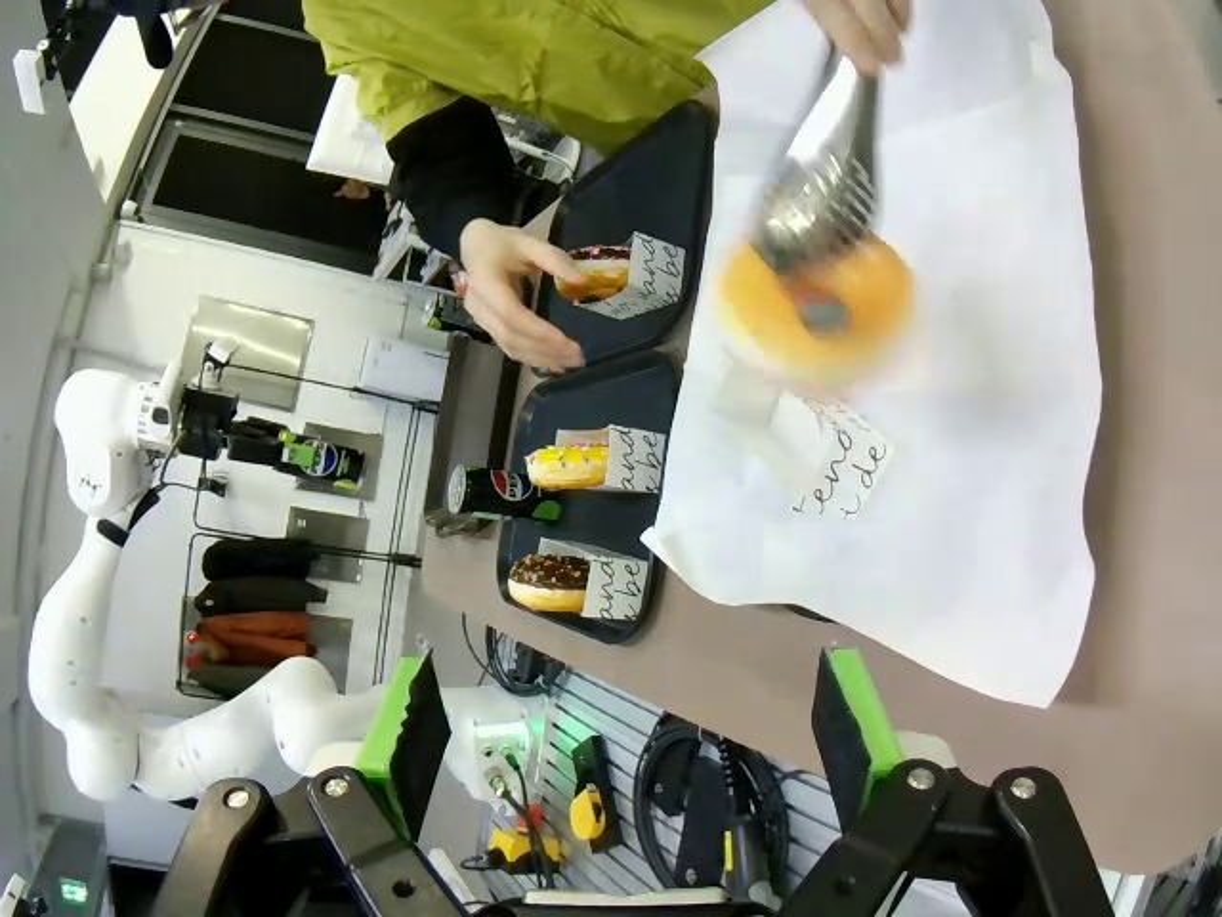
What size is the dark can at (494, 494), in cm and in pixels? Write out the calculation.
Actual span ≈ 11.9 cm
Edges: (447, 487), (559, 504)
Span in pixels = √((559 − 447)² + (504 − 487)²) = 113 px
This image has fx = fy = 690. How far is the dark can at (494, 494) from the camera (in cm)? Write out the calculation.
Depth = focal length × actual span ÷ span in pixels = 690 × 11.9 ÷ 113 = 72.7 cm
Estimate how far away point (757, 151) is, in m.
0.49
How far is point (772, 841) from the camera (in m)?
0.56
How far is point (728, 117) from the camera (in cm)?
52.2
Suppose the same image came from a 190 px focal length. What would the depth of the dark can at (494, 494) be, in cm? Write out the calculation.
Depth = focal length × actual span ÷ span in pixels = 190 × 11.9 ÷ 113 = 20.0 cm
